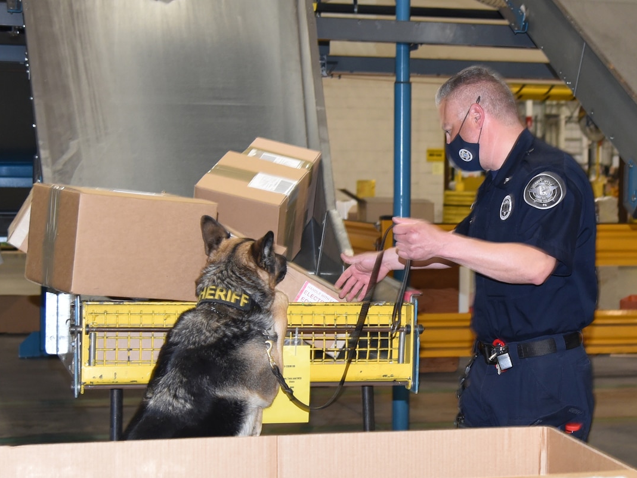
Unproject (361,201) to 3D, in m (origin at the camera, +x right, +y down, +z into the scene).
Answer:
(0.57, -0.50, 11.27)

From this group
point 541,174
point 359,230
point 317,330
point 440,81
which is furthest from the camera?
point 440,81

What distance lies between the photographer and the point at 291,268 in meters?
3.35

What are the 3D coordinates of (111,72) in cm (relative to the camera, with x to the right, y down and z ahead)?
(-129, -104, 534)

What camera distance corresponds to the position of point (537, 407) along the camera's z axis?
2.50m

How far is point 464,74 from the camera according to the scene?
2655mm

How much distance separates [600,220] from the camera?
35.2ft

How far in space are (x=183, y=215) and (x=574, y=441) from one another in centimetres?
204

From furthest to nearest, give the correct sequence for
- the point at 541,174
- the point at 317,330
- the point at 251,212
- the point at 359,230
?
the point at 359,230 > the point at 251,212 > the point at 317,330 > the point at 541,174

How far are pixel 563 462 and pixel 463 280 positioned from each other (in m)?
8.09

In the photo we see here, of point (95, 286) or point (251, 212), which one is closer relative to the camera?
point (95, 286)

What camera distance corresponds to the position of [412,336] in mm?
2960

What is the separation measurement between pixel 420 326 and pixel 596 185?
13763mm

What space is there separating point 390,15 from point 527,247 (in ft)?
23.5

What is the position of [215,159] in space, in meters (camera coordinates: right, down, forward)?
(-0.63, -0.49, 5.15)

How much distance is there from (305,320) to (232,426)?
50 cm

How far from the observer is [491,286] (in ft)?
8.56

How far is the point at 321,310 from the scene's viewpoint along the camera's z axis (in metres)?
2.92

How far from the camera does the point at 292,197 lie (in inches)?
145

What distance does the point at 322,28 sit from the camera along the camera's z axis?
5.22 meters

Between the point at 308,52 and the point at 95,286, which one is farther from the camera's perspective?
the point at 308,52

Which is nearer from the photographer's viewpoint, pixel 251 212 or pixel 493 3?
pixel 251 212

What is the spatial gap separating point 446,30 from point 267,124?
4.08 ft
